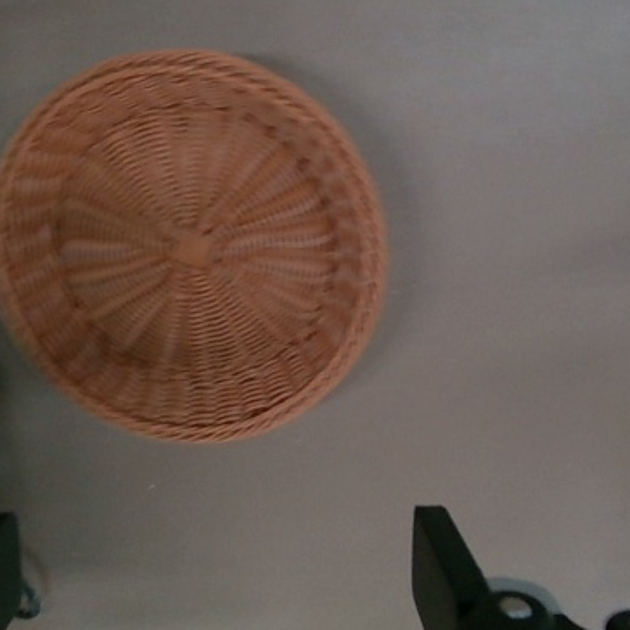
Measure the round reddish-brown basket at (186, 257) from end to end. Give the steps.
Real size ≈ 28.9 cm
Opposite edges: (30, 116), (345, 372)
Apparent size = √((345 - 30)² + (372 - 116)²) = 406 px
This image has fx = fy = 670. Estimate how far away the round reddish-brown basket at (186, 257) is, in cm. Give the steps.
Distance = focal length × real size / apparent size = 670 × 28.9 / 406 = 47.7 cm
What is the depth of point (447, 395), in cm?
57.4
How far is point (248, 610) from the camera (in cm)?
63.4
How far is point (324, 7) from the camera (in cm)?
49.0
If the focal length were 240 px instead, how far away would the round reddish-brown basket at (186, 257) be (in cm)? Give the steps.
Distance = focal length × real size / apparent size = 240 × 28.9 / 406 = 17.1 cm
